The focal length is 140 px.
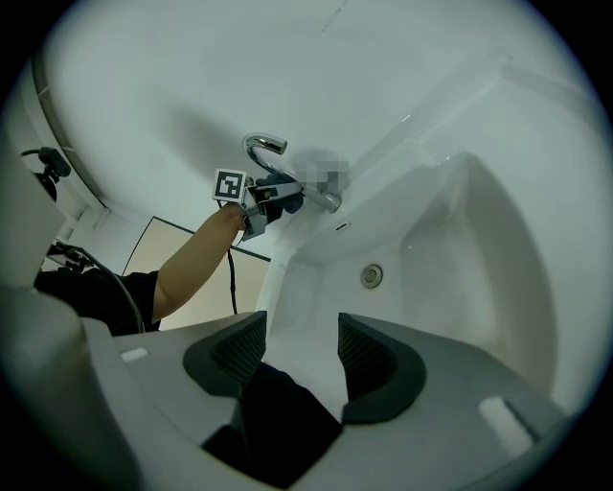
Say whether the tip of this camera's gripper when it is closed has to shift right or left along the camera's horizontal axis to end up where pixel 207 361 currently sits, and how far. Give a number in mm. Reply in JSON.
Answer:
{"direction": "left", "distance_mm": 27}

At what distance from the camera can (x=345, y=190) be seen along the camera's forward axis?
35.2cm

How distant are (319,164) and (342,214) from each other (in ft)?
0.47

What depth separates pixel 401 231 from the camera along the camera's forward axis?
0.29 metres

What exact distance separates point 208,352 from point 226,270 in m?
1.03

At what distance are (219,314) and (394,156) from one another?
1136 millimetres

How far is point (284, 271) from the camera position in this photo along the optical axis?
0.57m

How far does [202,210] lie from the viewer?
66.1 centimetres

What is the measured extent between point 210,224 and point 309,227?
0.30 m

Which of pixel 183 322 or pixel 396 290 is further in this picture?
pixel 183 322

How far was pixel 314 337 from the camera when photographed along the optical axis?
1.431 ft

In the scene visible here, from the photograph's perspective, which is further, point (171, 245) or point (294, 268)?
point (171, 245)

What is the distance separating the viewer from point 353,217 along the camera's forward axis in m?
0.32

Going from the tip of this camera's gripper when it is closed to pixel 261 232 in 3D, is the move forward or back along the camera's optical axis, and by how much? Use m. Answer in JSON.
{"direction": "forward", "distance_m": 0.222}

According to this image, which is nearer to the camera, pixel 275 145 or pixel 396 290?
pixel 275 145

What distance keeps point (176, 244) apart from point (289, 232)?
0.92 meters

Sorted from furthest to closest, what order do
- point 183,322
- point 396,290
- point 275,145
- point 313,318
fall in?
point 183,322
point 313,318
point 396,290
point 275,145

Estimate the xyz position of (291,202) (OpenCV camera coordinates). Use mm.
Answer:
(-25, -96, 340)

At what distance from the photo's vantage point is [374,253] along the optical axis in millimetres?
372

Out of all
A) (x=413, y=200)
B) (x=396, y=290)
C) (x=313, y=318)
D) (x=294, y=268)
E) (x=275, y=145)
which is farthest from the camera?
(x=294, y=268)

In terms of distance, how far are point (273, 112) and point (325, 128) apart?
11.9 centimetres

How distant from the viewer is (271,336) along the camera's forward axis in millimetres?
451

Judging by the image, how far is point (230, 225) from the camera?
301 millimetres

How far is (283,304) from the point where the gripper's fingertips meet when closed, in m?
0.45

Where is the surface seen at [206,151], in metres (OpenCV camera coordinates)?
(-0.298, -0.286, 0.357)

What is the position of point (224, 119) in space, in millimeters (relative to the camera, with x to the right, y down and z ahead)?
(-193, -308, 268)

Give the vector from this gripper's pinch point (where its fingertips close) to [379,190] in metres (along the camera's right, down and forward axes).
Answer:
(0.152, -0.151, 0.136)
